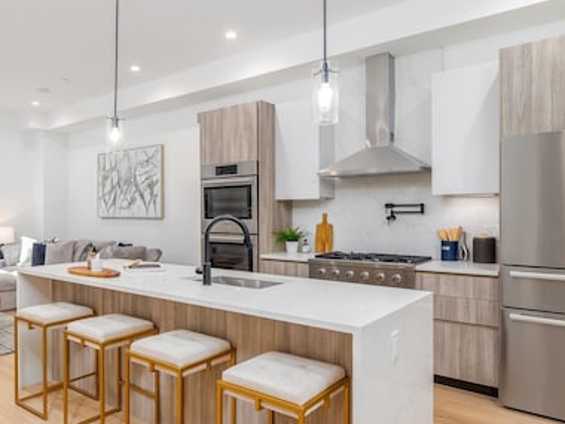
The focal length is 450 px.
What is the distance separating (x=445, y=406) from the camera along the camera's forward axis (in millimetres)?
3125

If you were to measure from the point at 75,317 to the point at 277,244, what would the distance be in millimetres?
2261

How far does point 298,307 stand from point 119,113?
16.3 ft

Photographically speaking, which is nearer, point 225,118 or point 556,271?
point 556,271

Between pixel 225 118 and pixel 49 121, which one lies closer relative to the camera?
pixel 225 118

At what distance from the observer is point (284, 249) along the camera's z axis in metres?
4.61

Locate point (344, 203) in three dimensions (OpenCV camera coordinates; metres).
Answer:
(0.56, -0.08, 4.49)

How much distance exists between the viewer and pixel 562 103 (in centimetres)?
308

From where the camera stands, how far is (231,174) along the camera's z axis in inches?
181

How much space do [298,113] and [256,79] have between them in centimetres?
58

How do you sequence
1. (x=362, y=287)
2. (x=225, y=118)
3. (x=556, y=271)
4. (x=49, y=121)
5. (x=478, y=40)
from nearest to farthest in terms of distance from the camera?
1. (x=362, y=287)
2. (x=556, y=271)
3. (x=478, y=40)
4. (x=225, y=118)
5. (x=49, y=121)

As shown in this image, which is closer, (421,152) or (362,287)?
(362,287)

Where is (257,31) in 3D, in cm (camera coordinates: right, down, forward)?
(-24, -159, 411)

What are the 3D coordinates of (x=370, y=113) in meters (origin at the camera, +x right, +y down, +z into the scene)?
(0.74, -0.85, 4.14)

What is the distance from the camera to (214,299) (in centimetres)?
196

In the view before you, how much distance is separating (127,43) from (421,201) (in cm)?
305

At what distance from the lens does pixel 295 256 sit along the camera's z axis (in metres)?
4.24

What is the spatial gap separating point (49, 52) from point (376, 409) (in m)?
4.43

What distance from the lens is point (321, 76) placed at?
242 cm

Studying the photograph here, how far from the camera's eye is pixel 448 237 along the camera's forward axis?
3.87m

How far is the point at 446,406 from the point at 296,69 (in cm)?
305

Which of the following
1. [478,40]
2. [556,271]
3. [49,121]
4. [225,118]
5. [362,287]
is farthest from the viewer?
[49,121]

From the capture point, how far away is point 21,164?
6886mm
